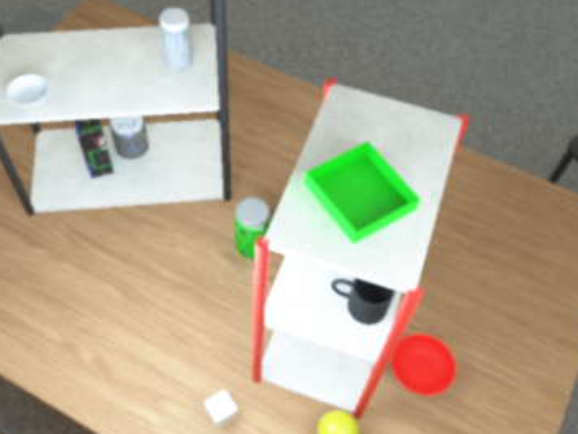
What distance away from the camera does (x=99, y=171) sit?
1654 mm

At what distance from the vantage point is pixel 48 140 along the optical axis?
1730 millimetres

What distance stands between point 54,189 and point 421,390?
99.4 centimetres

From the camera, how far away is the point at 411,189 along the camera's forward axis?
1.020 meters

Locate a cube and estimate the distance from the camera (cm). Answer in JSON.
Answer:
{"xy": [221, 408], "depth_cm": 132.3}

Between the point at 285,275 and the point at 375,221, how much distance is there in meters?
0.328

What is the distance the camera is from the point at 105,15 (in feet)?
6.624

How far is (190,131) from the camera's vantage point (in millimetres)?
1770

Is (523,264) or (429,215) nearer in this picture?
(429,215)

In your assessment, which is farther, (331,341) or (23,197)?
(23,197)

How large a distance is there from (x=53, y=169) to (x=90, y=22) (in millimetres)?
563

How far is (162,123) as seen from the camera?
1.781 metres

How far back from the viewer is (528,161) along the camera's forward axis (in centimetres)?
260.2

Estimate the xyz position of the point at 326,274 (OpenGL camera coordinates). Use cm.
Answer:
(7.0, -10.7, -124.1)

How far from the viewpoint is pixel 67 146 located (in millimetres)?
1721

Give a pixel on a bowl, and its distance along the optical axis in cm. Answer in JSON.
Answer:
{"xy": [28, 90], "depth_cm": 138.7}

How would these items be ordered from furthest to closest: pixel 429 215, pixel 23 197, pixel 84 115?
pixel 23 197 > pixel 84 115 > pixel 429 215

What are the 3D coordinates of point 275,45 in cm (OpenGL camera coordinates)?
(-5.7, 73.2, -288.8)

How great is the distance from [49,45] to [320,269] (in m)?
0.789
